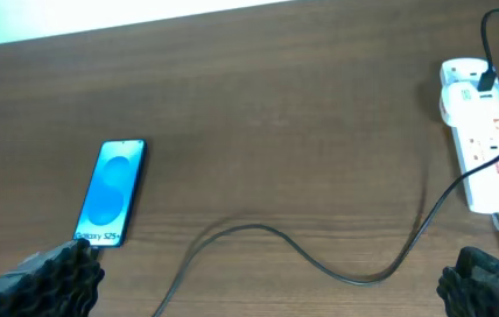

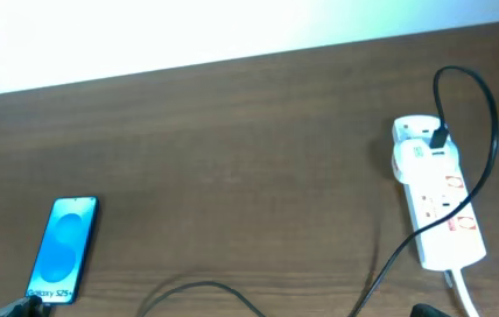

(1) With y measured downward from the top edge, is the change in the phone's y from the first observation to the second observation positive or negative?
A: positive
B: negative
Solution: A: positive
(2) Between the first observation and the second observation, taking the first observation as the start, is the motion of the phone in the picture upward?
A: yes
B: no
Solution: B: no
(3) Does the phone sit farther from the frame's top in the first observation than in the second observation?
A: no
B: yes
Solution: A: no
